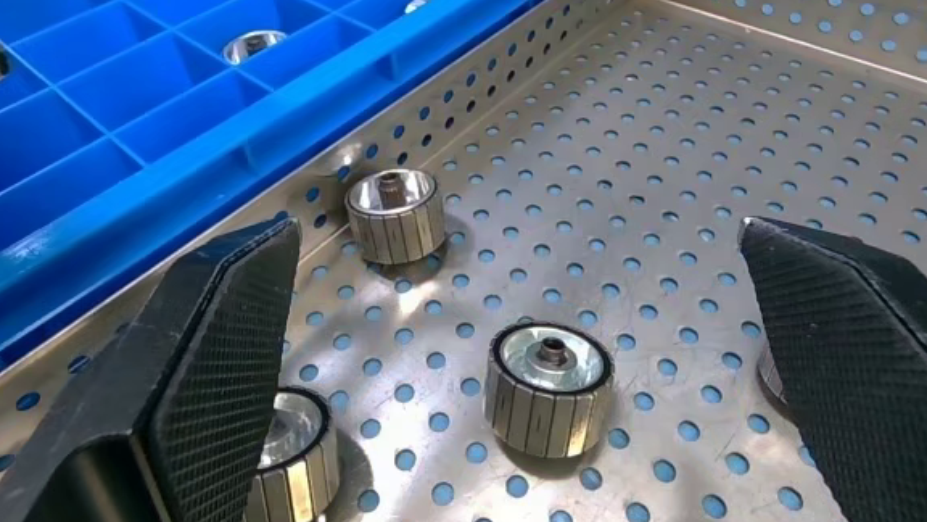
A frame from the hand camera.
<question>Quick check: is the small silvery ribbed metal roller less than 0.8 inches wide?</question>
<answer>no</answer>
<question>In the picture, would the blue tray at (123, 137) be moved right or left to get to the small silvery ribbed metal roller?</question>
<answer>right</answer>
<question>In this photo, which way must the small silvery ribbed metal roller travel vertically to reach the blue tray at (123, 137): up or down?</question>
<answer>up</answer>
